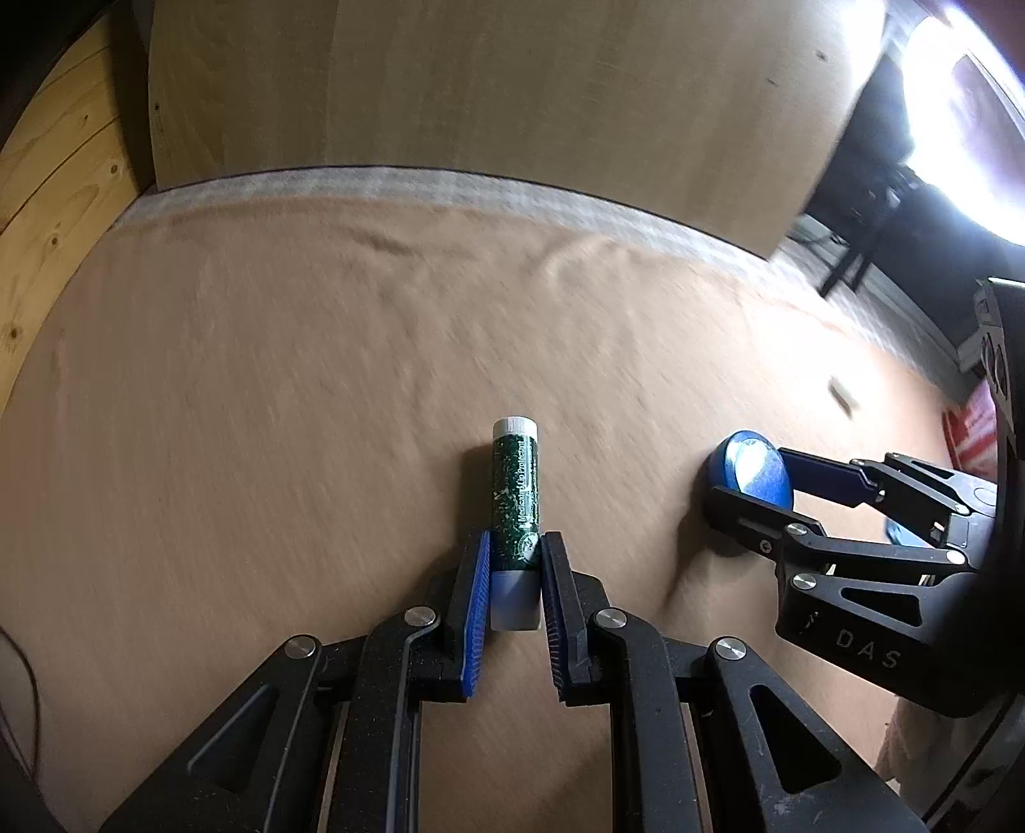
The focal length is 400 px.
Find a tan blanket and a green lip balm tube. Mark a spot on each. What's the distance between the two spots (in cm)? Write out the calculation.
Tan blanket: at (255, 417), depth ≈ 12.9 cm
Green lip balm tube: at (516, 493), depth ≈ 12.2 cm
Offset across the image ≈ 10.4 cm
Depth offset = 12.9 - 12.2 = 0.7 cm
Straight-line distance = sqrt(offset across the image^2 + depth offset^2) = sqrt(10.4^2 + 0.7^2) = 10.4 cm
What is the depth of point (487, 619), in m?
0.116
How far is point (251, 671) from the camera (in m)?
0.093
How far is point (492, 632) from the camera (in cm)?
11.8
